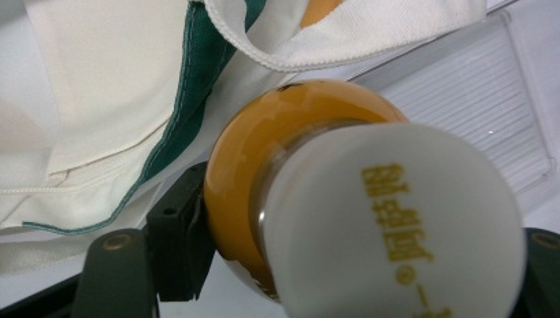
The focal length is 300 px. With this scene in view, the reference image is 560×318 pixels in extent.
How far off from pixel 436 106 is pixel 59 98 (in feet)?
0.87

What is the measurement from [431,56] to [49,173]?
26.6cm

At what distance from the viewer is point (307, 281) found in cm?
5.3

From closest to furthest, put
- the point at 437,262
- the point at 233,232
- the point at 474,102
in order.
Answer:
the point at 437,262
the point at 233,232
the point at 474,102

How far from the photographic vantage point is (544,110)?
25.2 centimetres

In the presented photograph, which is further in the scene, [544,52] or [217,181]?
[544,52]

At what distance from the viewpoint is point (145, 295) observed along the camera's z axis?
61mm

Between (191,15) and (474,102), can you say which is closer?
(191,15)

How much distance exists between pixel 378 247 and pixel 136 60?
0.643 ft

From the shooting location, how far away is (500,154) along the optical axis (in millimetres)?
249

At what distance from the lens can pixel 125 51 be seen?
7.54 inches

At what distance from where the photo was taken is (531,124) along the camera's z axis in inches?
9.89

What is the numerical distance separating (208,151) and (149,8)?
100 millimetres

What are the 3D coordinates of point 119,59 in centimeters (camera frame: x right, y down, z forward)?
(-10.3, -6.4, 19.2)

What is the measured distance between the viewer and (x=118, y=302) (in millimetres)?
59

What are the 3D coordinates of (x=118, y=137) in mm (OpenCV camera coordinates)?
(-92, -12, 170)

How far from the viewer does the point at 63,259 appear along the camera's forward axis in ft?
0.47

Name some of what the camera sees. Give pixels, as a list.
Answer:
- bottle (267, 154)
